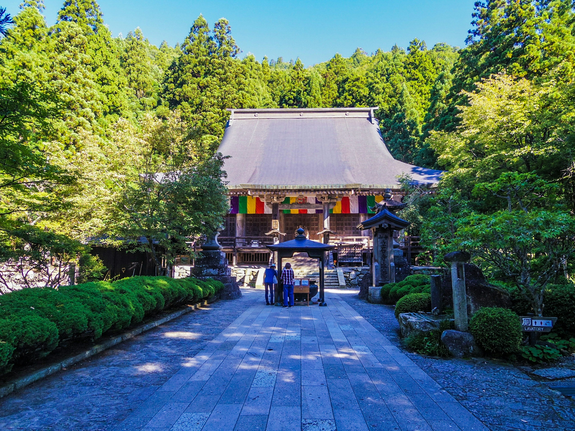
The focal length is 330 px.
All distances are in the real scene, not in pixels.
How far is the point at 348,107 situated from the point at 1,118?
960 inches

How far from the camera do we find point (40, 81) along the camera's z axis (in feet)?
54.1

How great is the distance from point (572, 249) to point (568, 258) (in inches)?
21.2

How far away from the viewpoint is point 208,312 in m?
8.27

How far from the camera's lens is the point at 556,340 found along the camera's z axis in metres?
4.63

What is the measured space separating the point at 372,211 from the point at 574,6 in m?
12.8

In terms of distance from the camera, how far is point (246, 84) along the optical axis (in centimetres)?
3067

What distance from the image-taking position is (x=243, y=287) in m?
15.7

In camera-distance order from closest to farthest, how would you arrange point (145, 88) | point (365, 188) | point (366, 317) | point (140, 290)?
point (140, 290) → point (366, 317) → point (365, 188) → point (145, 88)

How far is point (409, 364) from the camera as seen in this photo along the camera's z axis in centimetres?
406

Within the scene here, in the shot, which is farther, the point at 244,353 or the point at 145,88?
the point at 145,88

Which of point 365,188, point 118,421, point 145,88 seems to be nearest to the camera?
point 118,421

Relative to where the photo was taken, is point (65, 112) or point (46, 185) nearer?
point (46, 185)

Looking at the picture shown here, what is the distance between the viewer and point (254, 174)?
1872 cm

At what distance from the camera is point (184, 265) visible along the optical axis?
650 inches

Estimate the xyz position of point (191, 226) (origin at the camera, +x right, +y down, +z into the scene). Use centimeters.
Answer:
(-275, 31, 948)

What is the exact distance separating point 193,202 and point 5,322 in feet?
20.4

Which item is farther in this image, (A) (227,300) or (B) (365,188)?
(B) (365,188)

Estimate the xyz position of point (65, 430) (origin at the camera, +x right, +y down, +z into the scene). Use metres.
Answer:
(-1.67, 1.63, 2.50)

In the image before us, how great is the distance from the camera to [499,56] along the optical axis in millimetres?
17125

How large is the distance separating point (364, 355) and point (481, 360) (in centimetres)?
146

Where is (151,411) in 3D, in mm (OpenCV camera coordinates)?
(-1133, 1636, 2768)

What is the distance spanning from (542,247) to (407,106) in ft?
90.1
